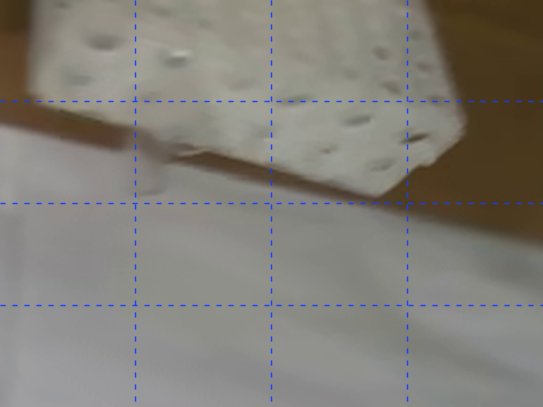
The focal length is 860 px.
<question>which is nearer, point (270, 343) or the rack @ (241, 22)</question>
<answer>The rack @ (241, 22)</answer>
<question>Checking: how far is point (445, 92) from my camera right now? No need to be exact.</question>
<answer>Approximately 0.40 m</answer>
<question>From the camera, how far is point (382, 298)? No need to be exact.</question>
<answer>Approximately 0.58 m</answer>
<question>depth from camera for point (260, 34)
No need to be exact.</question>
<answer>Approximately 0.35 m</answer>
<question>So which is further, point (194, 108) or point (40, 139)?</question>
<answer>Point (40, 139)</answer>
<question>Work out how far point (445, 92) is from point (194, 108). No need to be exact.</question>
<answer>Approximately 0.11 m</answer>
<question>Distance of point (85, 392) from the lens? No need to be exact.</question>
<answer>Approximately 0.44 m</answer>
